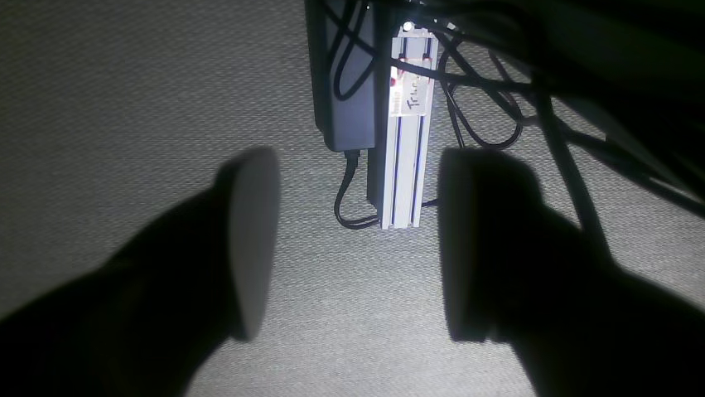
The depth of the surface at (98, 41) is 631 millimetres.
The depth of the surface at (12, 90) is 659 millimetres.
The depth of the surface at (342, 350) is 1011 millimetres.
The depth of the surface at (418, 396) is 1139 millimetres.
